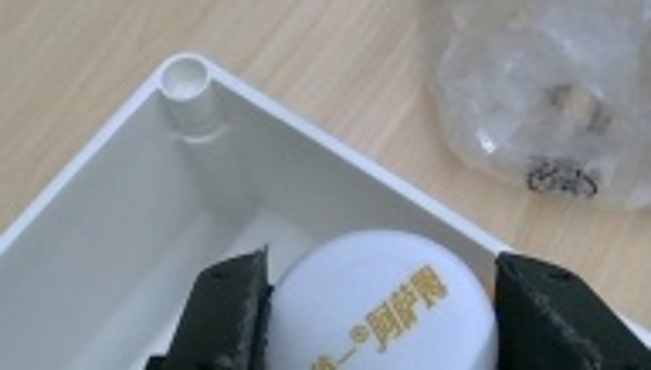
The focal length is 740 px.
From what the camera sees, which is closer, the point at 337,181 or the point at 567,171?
the point at 337,181

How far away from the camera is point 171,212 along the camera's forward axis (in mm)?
290

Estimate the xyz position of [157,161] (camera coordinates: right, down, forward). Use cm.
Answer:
(-6.1, -0.8, 26.8)

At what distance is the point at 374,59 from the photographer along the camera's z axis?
1.142 feet

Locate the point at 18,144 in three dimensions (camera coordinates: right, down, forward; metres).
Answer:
(-0.142, -0.018, 0.343)

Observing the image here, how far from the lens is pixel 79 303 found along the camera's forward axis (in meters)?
0.269

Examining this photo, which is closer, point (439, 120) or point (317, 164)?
point (317, 164)

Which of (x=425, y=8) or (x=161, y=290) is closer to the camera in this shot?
(x=161, y=290)

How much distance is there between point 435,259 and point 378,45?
26.3cm

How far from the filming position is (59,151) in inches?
13.36

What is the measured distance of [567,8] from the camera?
0.846 feet

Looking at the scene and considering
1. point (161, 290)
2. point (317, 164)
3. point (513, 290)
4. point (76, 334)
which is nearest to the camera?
point (513, 290)

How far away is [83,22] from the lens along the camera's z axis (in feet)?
1.221

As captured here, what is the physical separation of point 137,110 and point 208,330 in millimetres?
175

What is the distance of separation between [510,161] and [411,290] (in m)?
0.214

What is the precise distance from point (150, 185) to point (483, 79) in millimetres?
137

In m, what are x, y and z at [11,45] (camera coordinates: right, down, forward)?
(-0.154, -0.068, 0.369)

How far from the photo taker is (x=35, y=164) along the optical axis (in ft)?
1.106

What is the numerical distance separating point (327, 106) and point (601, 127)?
0.387ft

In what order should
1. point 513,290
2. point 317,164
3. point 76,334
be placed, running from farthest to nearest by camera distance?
point 76,334
point 317,164
point 513,290

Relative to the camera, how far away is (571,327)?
8.1 centimetres

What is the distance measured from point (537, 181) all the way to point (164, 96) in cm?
15.0

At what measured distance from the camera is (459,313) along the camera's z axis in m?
0.094
